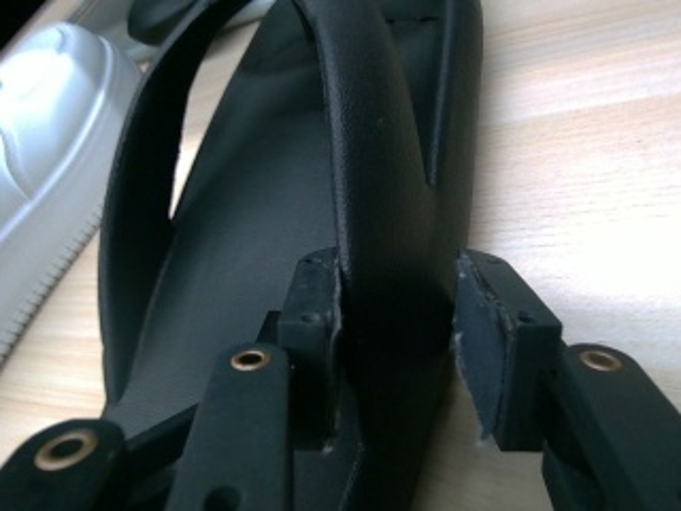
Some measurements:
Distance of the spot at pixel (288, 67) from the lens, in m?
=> approx. 0.192 m
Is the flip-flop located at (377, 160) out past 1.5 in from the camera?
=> yes
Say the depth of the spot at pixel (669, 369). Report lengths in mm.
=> approx. 96 mm
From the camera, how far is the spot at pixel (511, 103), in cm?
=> approx. 15.6 cm
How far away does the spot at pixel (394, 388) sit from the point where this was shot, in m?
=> approx. 0.085 m
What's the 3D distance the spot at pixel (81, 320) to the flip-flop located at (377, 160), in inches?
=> approx. 7.0 in
